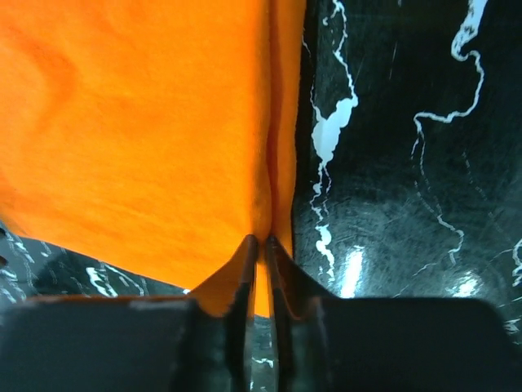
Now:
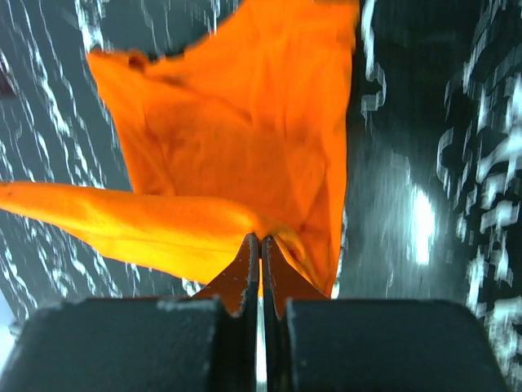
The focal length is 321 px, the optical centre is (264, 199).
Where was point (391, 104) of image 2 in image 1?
[479, 129]
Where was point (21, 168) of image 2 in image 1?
out of view
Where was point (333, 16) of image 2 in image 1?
out of view
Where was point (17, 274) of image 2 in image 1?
out of view
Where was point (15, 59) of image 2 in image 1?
out of view
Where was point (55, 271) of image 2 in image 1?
out of view
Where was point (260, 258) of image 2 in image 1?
on the gripper
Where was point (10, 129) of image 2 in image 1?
out of view
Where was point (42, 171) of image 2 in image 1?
out of view
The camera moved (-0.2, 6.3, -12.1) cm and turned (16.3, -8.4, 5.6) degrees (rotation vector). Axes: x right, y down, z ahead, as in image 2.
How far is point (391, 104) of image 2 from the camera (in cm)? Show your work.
Same point in image 1: (479, 129)
Lens distortion: small
Without the rotation = (479, 129) rotated by (-16.3, 8.4, -5.6) degrees = (542, 194)
Disparity in x = 542 − 391 = 151 px
Pixels from centre = 542 − 264 = 278 px
Depth = (focal length × move right − pixels from centre × move ahead) / disparity = (321 × (-0.2) − 278 × (-12.1)) / 151 = (-64.2 − (-3363.8)) / 151 = 3299.6 / 151 = 21.9 cm
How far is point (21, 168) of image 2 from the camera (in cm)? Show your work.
Same point in image 1: out of view, so can't triangulate
Depth by eye ≈ 45.2 cm
